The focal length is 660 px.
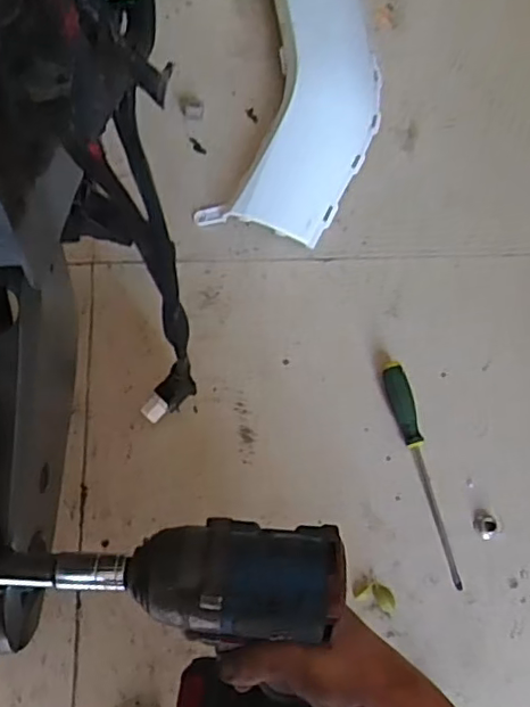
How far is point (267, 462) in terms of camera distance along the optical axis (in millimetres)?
663

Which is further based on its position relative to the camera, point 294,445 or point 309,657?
point 294,445

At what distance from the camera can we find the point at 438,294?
0.72 metres

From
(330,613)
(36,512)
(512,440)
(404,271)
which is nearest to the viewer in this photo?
(330,613)

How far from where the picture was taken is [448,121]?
2.732ft

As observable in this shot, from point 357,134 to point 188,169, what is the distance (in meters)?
0.20

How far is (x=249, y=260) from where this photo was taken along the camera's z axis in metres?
0.75

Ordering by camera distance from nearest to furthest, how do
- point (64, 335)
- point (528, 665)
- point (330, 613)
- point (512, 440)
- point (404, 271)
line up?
point (330, 613) < point (64, 335) < point (528, 665) < point (512, 440) < point (404, 271)

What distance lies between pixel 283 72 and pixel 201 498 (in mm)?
494

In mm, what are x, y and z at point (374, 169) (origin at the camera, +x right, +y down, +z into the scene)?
(125, -206, 799)

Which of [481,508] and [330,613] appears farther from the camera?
[481,508]

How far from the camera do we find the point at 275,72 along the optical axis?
0.82 metres

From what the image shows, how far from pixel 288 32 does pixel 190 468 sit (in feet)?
1.65

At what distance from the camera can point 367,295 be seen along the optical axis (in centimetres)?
73.4

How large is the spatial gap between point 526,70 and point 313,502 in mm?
581

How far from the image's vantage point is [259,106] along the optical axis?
0.82 meters

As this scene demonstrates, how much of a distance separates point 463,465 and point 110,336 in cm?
39.1

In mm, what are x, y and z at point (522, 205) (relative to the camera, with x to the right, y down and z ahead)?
(291, -162, 788)

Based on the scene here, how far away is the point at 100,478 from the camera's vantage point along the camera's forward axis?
0.65 m

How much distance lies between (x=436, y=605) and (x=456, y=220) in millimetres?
420

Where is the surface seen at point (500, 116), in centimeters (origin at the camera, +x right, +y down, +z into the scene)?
(27.6, -27.1, 83.1)

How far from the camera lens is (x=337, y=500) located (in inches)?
25.71

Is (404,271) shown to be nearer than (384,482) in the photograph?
No
